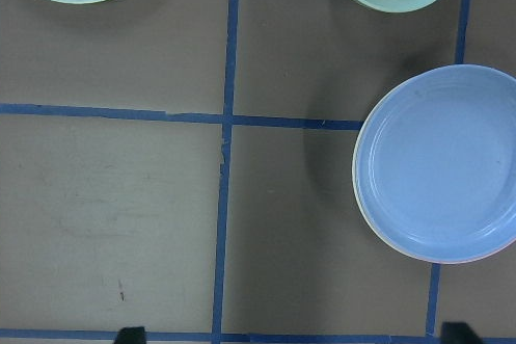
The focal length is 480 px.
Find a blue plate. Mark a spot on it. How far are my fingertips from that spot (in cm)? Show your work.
Where the fingertips would meet: at (290, 335), depth ≈ 16.0 cm
Blue plate: at (454, 163), depth ≈ 51.8 cm
Forward = object depth - fingertip depth = 51.8 - 16.0 = 35.8 cm
Right of the fingertips ≈ 20.4 cm
Down from the fingertips ≈ -5.7 cm
Straight-line distance = √(forward² + right² + down²) = √(35.8² + 20.4² + (-5.7)²) = 41.6 cm
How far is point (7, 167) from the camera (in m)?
0.499
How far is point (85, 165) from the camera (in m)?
0.504
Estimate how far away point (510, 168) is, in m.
0.516
